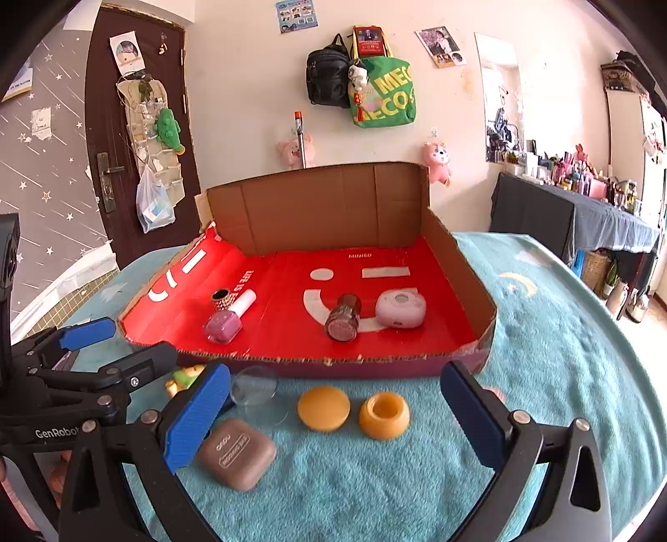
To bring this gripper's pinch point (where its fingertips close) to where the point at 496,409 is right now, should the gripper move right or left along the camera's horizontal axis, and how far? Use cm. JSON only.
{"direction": "right", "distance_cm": 5.4}

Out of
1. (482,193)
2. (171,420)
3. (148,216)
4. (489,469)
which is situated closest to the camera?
(171,420)

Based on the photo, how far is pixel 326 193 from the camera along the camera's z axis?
0.369 meters

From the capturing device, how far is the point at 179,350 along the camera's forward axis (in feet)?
0.624

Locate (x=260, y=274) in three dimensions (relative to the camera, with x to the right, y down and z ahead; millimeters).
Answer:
(-112, -23, 374)

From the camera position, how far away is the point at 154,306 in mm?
263

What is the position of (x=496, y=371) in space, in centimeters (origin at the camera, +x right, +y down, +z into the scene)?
(14.4, 7.3, 18.6)

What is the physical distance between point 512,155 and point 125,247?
2.058 metres

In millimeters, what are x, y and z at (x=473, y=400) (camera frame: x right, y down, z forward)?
(49, 39, 75)

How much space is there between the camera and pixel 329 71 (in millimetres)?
839

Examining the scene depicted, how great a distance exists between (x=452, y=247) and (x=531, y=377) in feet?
0.498

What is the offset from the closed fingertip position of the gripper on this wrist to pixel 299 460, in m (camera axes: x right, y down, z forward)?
(-0.026, 0.082, 0.018)

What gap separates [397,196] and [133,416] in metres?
0.436

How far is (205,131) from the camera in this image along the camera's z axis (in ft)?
3.853

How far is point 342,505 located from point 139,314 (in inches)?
11.06

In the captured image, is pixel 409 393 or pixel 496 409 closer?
pixel 496 409

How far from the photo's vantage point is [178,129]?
0.925 meters

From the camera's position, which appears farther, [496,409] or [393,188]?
[393,188]

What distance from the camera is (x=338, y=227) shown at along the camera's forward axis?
0.396m

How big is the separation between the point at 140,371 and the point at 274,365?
10.0cm

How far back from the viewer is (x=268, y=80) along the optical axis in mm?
1012

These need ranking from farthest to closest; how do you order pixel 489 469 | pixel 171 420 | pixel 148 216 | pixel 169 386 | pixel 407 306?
pixel 148 216 → pixel 407 306 → pixel 169 386 → pixel 489 469 → pixel 171 420

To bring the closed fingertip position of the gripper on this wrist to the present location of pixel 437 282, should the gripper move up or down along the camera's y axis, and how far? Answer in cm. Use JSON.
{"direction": "up", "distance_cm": 4.5}

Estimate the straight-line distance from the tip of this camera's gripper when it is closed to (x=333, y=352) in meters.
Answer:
0.105

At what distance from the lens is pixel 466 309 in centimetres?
21.1

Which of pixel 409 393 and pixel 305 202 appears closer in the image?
pixel 409 393

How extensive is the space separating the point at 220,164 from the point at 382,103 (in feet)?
3.228
